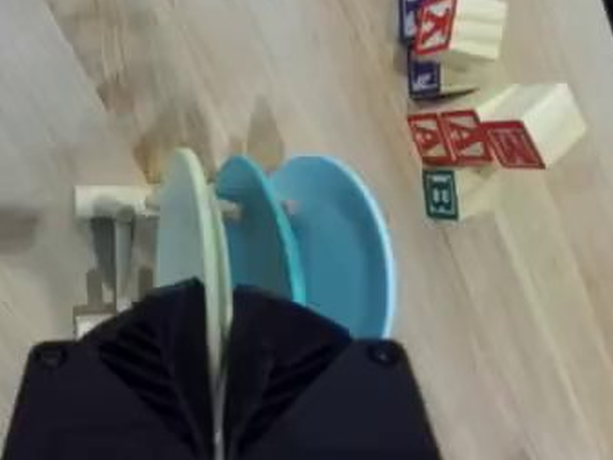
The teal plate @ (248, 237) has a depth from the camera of 0.287 m.
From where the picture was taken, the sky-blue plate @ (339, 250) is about 0.294 m away.
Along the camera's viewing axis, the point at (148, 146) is 0.338 m out.
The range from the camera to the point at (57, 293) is 0.324 m.
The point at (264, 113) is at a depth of 0.366 m.
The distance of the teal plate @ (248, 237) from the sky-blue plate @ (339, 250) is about 0.040 m.
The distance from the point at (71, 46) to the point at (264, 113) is 0.107 m.
